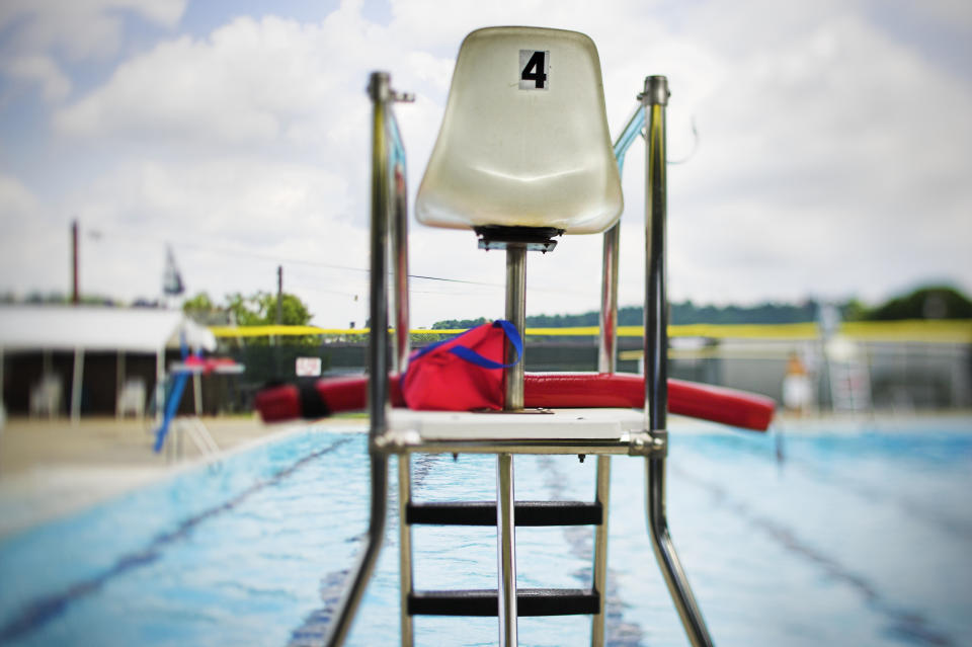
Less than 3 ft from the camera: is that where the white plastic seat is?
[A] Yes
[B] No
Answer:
[B]
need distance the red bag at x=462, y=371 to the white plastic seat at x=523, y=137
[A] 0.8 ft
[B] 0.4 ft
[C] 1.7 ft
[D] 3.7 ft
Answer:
[C]
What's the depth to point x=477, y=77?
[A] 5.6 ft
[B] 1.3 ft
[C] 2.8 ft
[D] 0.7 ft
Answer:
[A]
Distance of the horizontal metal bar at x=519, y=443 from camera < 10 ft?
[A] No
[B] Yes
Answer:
[B]
